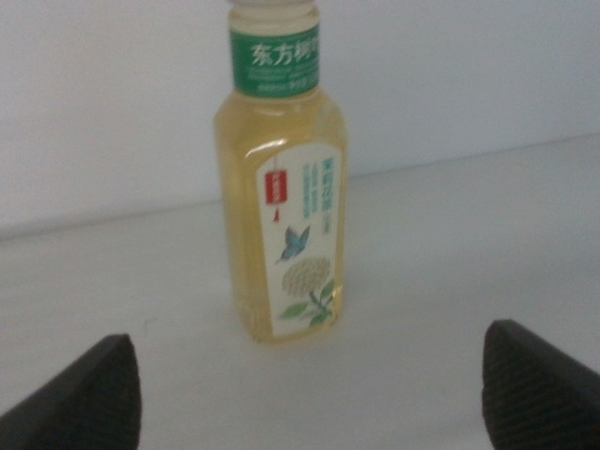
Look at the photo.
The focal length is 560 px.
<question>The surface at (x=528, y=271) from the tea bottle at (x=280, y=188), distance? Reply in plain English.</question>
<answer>The distance is about 0.20 m.</answer>
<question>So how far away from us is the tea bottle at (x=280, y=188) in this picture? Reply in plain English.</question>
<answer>I'd estimate 0.26 m.</answer>
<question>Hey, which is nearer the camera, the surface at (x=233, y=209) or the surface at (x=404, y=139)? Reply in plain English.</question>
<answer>The surface at (x=233, y=209), by the look of it.</answer>
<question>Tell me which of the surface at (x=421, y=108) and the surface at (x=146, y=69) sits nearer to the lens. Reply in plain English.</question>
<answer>The nearer one is the surface at (x=146, y=69).</answer>
